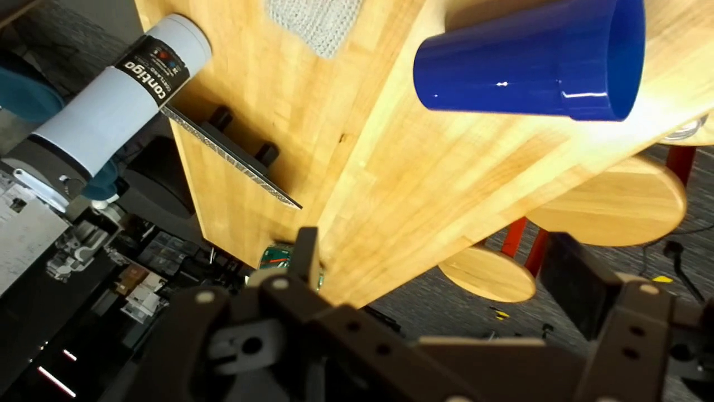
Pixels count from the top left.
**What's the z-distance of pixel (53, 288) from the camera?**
620.3 centimetres.

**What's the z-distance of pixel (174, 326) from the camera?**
9.3 centimetres.

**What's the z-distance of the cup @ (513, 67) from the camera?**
27.6 centimetres.

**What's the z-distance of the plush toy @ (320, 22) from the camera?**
39.5 centimetres.

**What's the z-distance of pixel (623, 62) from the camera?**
26.8 centimetres.

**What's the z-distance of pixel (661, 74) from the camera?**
30.5 centimetres.

